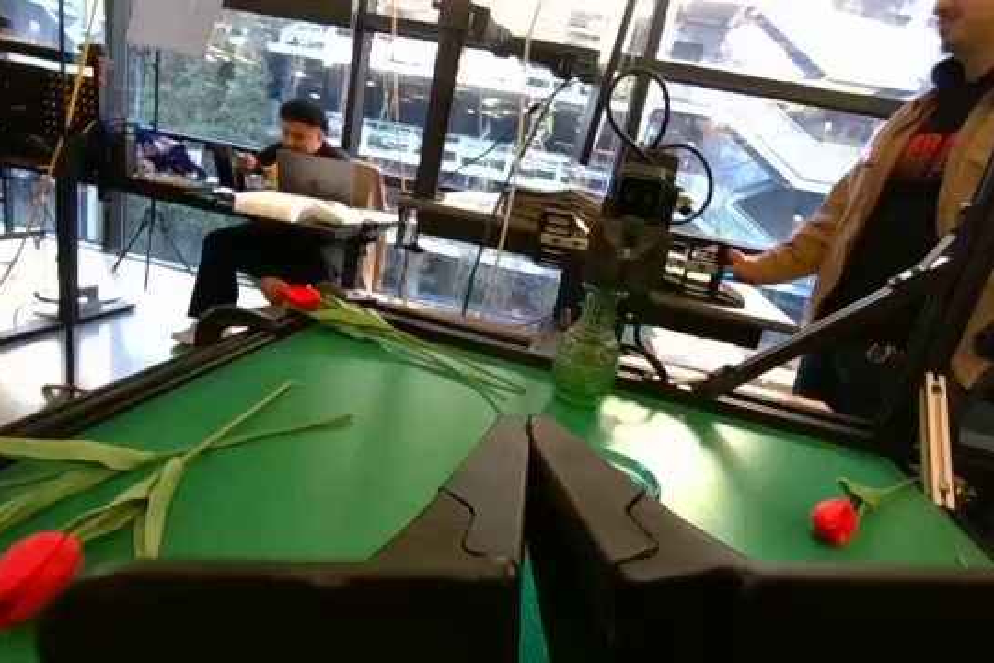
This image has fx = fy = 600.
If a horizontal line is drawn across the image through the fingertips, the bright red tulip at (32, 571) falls below it.
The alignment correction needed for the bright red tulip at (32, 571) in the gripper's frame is 21.3 centimetres to the left and 13.8 centimetres down.
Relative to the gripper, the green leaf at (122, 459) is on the left.
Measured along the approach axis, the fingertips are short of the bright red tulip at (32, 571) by 12.0 centimetres.
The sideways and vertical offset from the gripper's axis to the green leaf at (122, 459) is 24.1 centimetres to the left and 15.2 centimetres down.
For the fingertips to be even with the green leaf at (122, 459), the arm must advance 24.0 centimetres.
